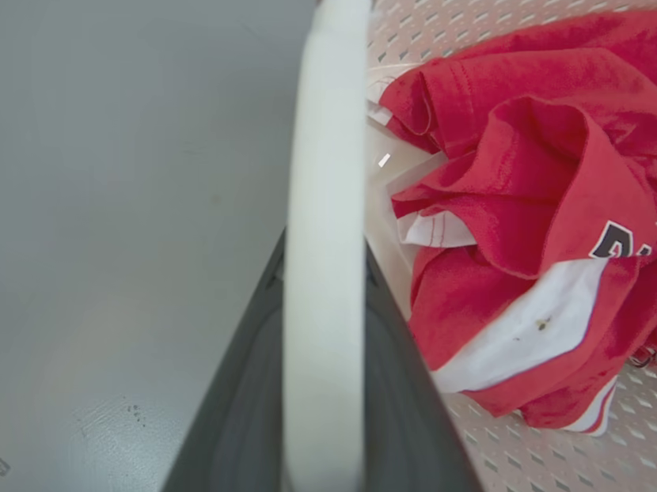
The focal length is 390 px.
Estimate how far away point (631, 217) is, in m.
0.140
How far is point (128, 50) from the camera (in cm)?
28.4
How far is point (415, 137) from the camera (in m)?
0.173
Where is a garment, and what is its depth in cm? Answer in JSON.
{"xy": [610, 217], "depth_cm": 13.7}
